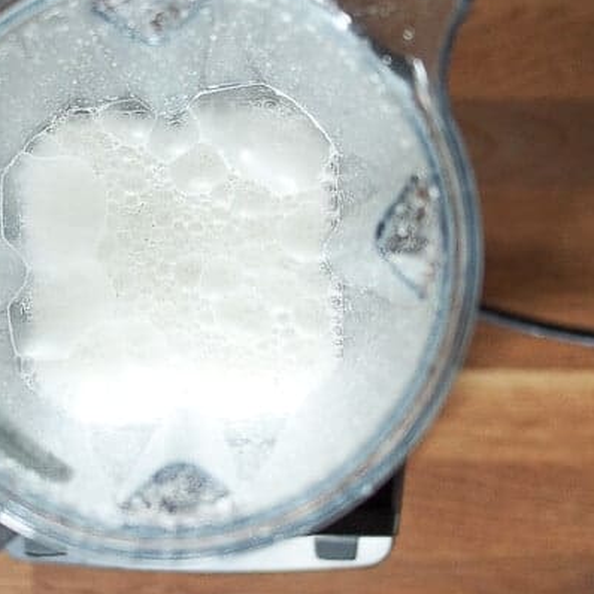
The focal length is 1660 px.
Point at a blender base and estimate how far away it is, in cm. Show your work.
Position in the image: (281, 555)
Opposite edges: (15, 558), (397, 529)
Size in the image = sqrt((397 - 15)^2 + (558 - 529)^2) = 383 px
Real size: about 15.0 cm
Depth = focal length * real size / size in the image = 1660 * 15.0 / 383 = 65.0 cm
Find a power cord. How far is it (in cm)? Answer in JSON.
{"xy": [587, 335], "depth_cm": 65.1}
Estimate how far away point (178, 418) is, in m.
0.57
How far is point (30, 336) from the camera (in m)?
0.58
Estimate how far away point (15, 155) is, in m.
0.57
